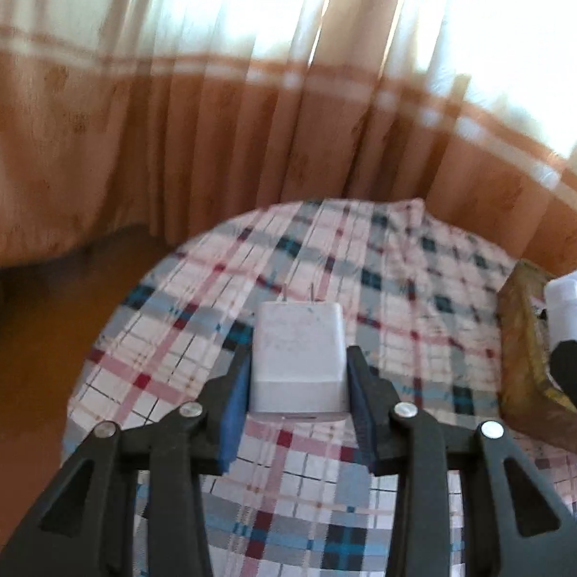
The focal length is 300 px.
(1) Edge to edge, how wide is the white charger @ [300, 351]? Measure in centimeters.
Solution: 3.5 centimeters
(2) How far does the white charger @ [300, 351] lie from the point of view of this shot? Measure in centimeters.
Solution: 10.9 centimeters
